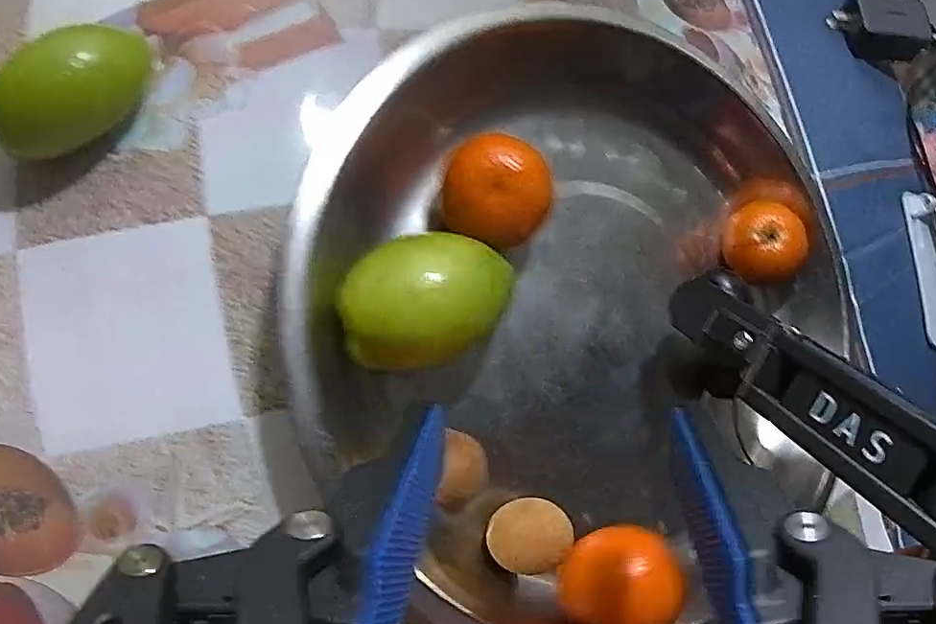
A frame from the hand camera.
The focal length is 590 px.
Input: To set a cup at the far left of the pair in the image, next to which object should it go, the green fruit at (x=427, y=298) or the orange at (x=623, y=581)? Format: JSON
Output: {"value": "the green fruit"}
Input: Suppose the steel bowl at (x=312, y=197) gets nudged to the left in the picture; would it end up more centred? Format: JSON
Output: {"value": "no"}
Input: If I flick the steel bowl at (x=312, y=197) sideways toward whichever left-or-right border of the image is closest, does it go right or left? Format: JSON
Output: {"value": "left"}
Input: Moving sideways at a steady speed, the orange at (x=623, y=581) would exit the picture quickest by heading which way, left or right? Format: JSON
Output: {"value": "right"}
